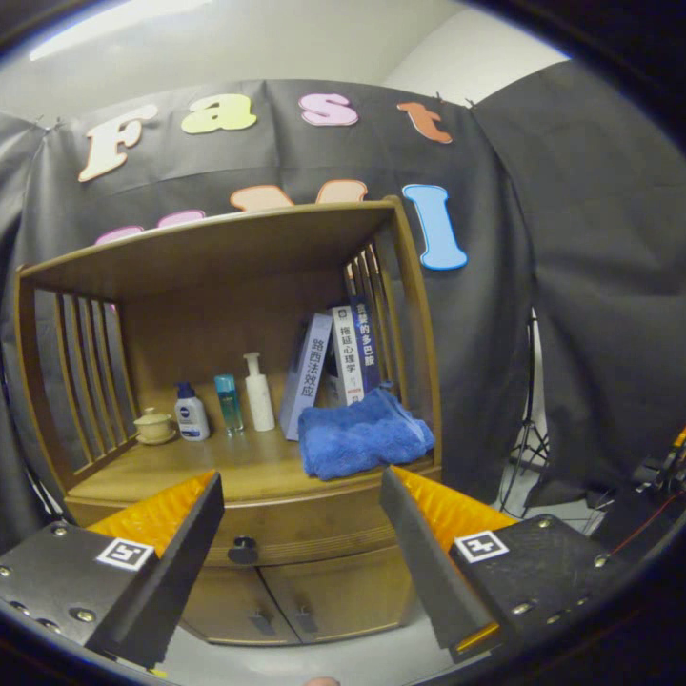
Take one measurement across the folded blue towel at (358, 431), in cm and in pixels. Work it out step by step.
Real size ≈ 16.0 cm
Opposite edges: (299, 445), (419, 418)
Size in the image = sqrt((419 - 299)^2 + (445 - 418)^2) = 123 px
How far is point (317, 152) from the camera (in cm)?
71.7
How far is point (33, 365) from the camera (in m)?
0.315
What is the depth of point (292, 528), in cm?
33.4
